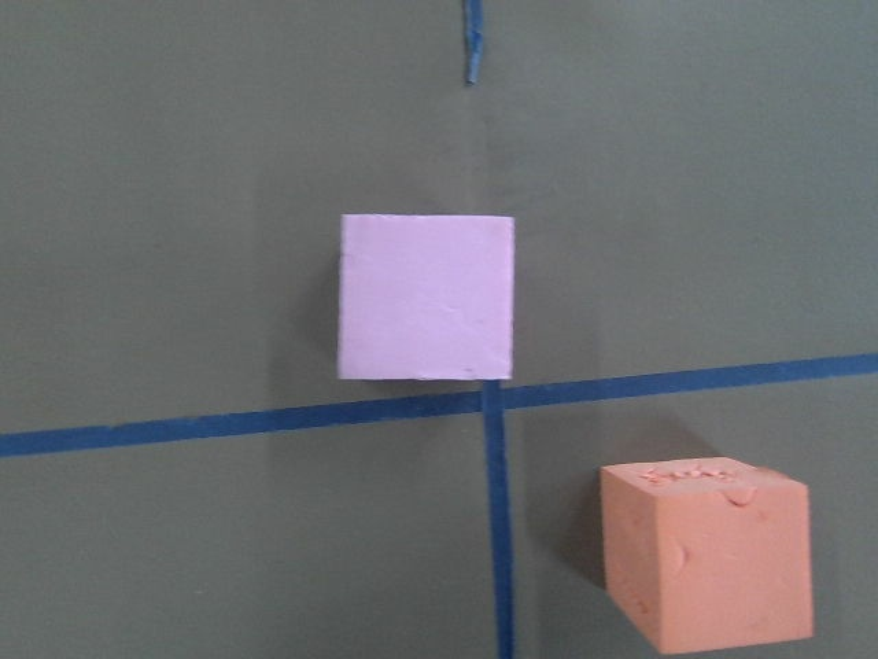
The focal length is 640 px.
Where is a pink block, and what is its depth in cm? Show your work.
Location: (705, 536)
Endpoints: (605, 560), (809, 548)
Size in the image = √((809 − 605)² + (560 − 548)²) = 204 px
Physical size ≈ 8.2 cm
Distance = focal length × physical size / size in the image = 640 × 8.2 / 204 = 25.7 cm
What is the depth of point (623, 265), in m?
0.298
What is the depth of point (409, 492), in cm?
28.7
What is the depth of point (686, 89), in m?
0.301
